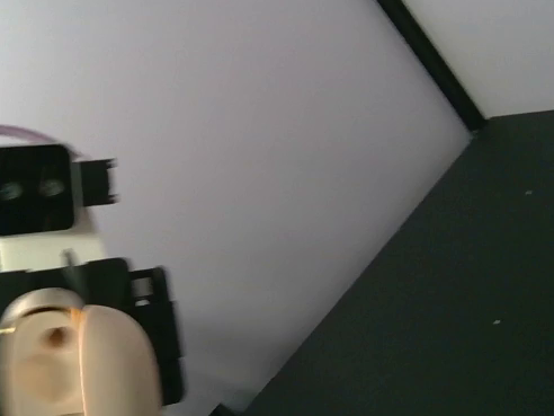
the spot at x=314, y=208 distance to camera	85.4 cm
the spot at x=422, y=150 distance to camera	93.9 cm
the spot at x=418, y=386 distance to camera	61.2 cm
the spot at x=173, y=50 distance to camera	73.7 cm
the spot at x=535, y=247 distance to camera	65.2 cm
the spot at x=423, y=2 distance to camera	86.3 cm
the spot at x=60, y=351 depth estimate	12.1 cm
